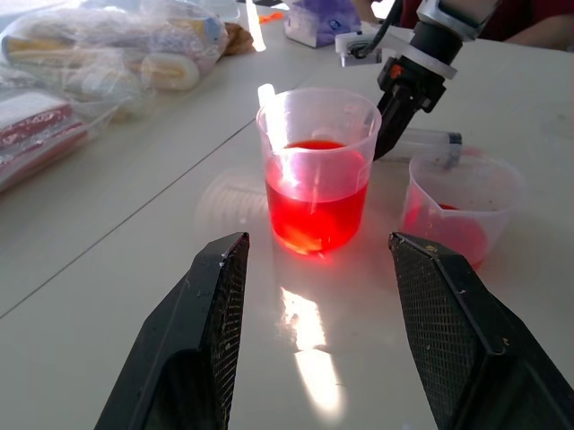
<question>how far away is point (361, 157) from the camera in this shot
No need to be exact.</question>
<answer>25 cm, roughly.</answer>
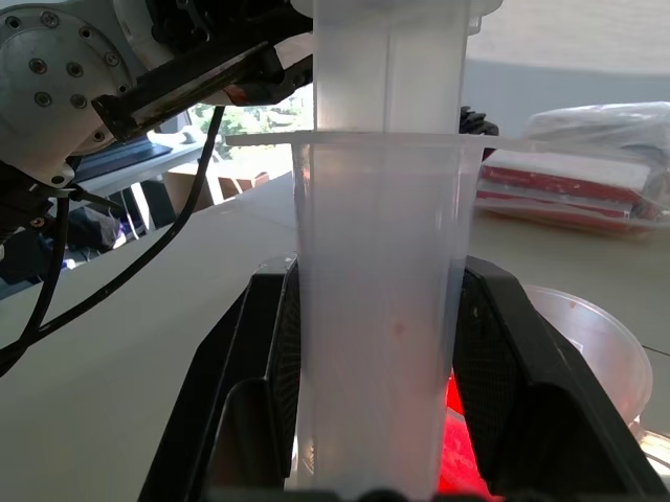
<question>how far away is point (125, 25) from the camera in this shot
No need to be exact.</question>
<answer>14 cm, roughly.</answer>
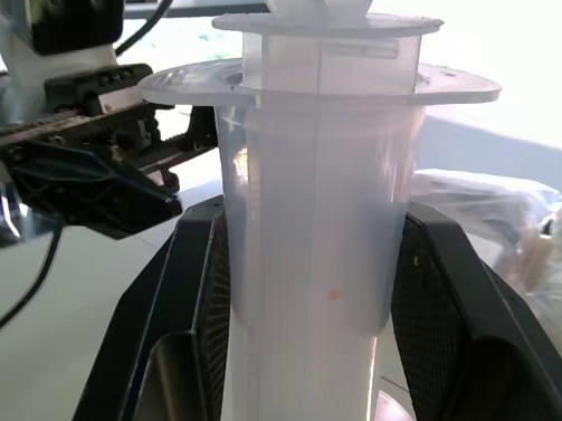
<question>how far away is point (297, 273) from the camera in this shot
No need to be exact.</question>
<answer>8 cm, roughly.</answer>
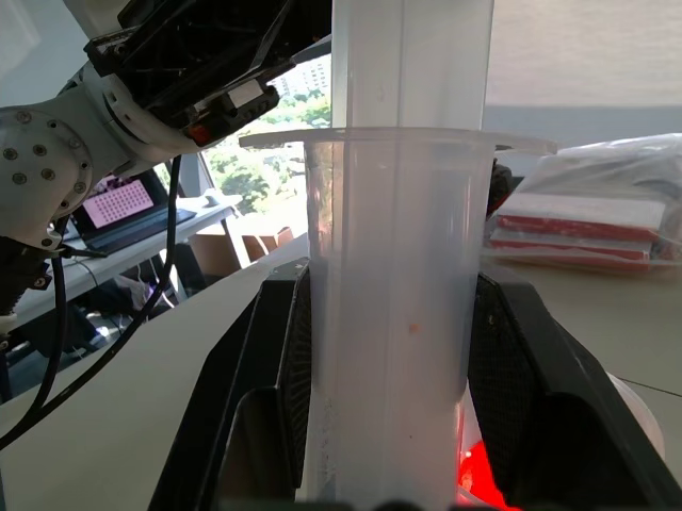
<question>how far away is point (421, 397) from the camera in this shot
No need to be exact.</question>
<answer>8 cm, roughly.</answer>
